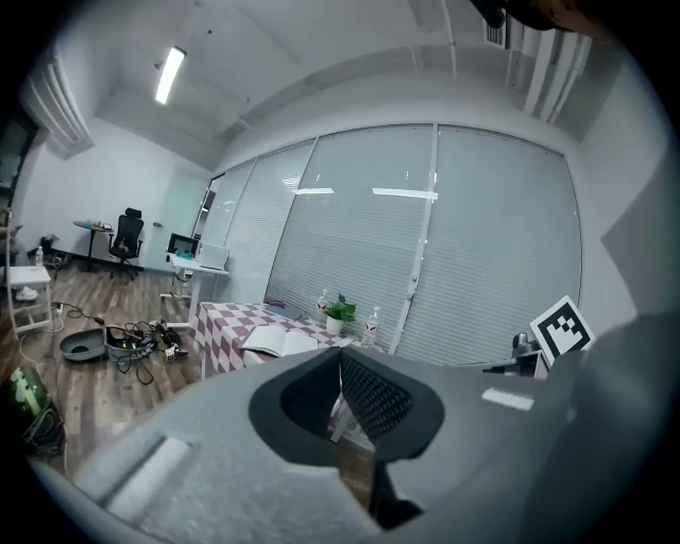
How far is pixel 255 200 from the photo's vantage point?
1.675 metres

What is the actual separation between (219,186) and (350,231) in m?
3.029

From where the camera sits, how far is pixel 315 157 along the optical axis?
1348 millimetres

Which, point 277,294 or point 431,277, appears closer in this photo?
point 431,277

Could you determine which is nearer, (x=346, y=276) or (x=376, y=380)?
(x=376, y=380)

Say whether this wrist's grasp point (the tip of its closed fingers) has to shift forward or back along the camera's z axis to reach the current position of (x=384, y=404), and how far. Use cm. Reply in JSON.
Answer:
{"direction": "back", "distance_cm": 4.3}

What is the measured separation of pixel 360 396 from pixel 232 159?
374.7cm

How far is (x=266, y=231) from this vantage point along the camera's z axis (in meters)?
1.465

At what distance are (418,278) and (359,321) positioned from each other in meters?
0.424

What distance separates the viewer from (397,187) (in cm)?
96.1

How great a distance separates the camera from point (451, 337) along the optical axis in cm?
71.8

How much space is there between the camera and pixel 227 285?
5.505 feet

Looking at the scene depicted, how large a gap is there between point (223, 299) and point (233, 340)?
1.559 m

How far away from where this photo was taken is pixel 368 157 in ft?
3.590

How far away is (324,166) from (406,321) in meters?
1.381

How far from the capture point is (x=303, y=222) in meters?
1.264

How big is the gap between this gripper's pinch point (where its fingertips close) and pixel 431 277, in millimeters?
860

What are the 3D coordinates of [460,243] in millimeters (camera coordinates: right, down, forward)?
(671, -149, 762)

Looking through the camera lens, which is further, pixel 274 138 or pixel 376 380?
pixel 274 138

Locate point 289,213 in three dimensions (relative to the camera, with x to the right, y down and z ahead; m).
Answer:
(-0.447, -0.517, 1.357)

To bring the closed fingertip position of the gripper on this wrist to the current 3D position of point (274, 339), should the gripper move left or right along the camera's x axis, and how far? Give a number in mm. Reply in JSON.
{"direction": "left", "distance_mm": 278}

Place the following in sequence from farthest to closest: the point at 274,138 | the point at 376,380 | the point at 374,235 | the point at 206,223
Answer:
the point at 206,223 → the point at 274,138 → the point at 374,235 → the point at 376,380

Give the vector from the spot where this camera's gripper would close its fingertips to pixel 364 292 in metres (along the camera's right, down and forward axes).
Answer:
(0.147, 0.081, 0.854)

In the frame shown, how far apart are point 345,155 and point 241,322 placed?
1424mm

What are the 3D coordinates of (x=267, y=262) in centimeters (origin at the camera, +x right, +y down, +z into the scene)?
(-65.5, -7.0, 138.2)

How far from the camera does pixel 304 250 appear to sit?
121.6 cm

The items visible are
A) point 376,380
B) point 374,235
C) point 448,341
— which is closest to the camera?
point 376,380
